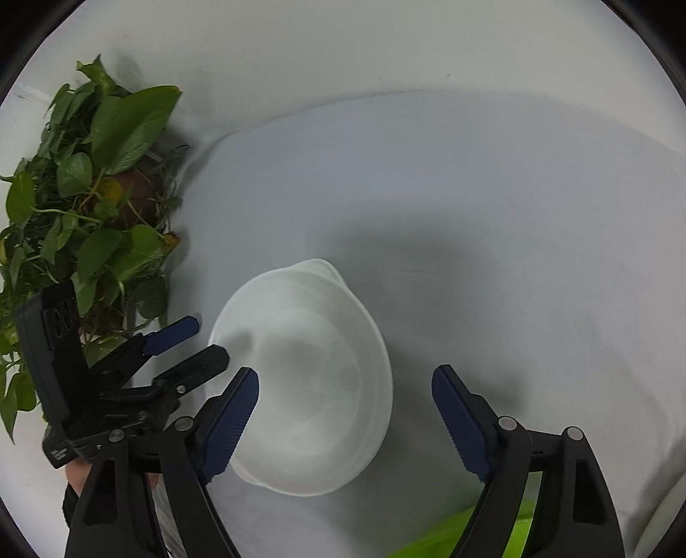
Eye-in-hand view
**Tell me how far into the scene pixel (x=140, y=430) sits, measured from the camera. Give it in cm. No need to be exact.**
~11 centimetres

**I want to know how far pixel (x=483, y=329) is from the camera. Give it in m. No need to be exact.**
~0.14 metres

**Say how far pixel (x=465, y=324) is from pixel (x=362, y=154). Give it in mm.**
~149 millimetres

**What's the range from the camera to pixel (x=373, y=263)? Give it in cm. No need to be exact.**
~17 centimetres

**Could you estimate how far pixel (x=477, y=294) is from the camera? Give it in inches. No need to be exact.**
~6 inches

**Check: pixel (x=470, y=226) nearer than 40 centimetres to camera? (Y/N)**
Y

